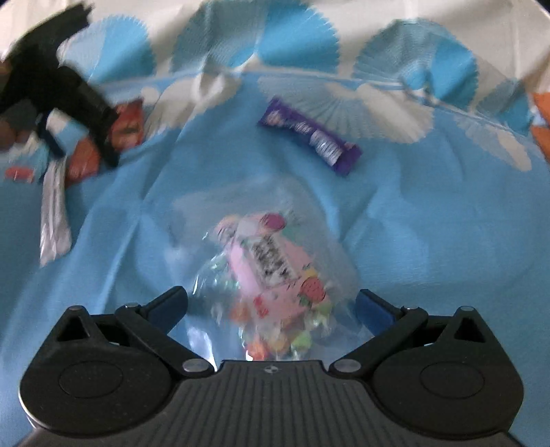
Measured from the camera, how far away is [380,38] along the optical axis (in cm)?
30.1

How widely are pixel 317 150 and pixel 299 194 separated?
58 mm

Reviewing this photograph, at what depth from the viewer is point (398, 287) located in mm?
155

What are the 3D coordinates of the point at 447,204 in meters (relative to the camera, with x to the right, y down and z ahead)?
(0.168, -0.025, 0.205)

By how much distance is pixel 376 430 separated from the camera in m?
0.03

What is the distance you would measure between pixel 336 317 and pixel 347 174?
0.13 m

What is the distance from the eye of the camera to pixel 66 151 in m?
0.25

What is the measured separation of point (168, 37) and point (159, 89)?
9.2 centimetres

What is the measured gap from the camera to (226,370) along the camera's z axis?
0.179 ft

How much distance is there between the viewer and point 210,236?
0.571 ft

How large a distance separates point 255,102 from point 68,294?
0.949 ft

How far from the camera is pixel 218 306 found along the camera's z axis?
0.14 m

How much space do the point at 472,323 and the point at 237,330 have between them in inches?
4.60

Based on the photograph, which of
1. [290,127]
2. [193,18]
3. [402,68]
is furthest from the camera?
[402,68]

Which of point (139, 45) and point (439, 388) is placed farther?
point (139, 45)

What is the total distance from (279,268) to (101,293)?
0.12m

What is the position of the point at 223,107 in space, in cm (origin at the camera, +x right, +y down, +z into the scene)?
(-6.1, -15.2, 28.8)

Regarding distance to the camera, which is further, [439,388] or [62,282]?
[62,282]

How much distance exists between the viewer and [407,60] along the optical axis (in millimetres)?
317

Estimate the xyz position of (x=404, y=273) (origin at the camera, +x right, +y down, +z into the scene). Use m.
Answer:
(0.092, 0.030, 0.161)

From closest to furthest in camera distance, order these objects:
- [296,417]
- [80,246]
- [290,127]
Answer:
[296,417] → [80,246] → [290,127]

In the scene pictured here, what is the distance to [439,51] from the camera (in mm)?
293

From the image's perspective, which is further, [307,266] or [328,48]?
[328,48]
